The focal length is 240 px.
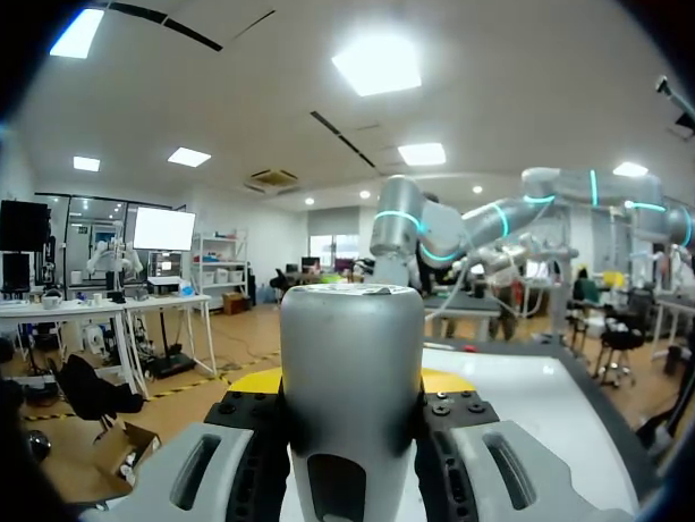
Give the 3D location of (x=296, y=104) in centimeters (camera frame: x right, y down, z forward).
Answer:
(-54.2, -162.2, 207.9)

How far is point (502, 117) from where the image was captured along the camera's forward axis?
1.87 meters

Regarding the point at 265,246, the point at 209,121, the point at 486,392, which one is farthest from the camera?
the point at 265,246

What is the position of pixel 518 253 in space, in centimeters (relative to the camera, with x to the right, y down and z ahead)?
(114.3, -5.7, 131.5)

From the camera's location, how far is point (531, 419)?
271 millimetres

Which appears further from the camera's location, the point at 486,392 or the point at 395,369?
the point at 486,392

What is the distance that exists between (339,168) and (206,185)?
2.79 meters

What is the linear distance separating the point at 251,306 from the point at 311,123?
381.8 centimetres

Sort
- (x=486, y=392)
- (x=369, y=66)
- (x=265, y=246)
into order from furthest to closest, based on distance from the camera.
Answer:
(x=265, y=246) > (x=369, y=66) > (x=486, y=392)

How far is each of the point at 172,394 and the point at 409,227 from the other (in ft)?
6.69

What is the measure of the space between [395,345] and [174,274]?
235.8 cm

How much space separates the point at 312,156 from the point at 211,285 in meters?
2.89

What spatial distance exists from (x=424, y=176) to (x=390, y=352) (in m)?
4.21

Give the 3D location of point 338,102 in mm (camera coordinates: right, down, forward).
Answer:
(-106, -1617, 2070)

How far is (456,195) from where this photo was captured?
4.45 meters

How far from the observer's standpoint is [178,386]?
4.700ft

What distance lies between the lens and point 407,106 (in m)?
2.07

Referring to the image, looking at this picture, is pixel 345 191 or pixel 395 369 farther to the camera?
pixel 345 191

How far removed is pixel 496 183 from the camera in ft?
11.72

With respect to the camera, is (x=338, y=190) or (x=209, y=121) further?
(x=338, y=190)

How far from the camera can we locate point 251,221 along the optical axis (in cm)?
508.2

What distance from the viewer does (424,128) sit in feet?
8.11

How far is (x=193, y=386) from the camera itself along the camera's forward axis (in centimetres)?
149.9
